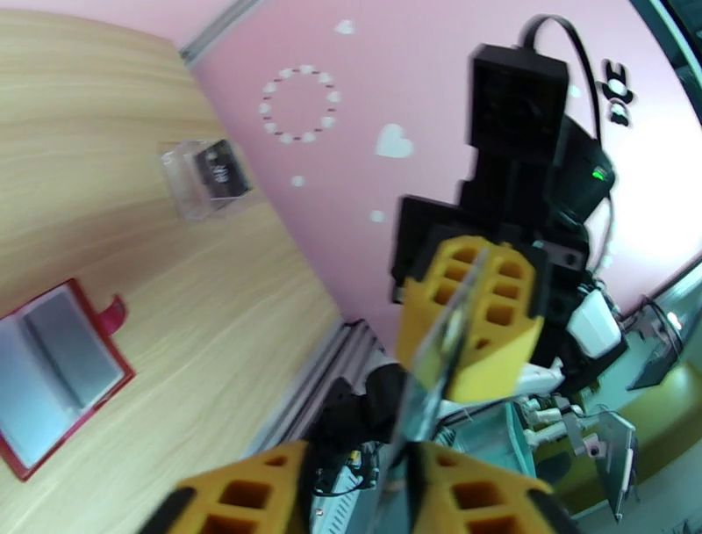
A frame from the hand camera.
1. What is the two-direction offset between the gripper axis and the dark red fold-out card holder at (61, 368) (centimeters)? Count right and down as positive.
(-22.1, 6.9)
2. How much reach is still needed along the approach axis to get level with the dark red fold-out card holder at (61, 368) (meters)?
0.087
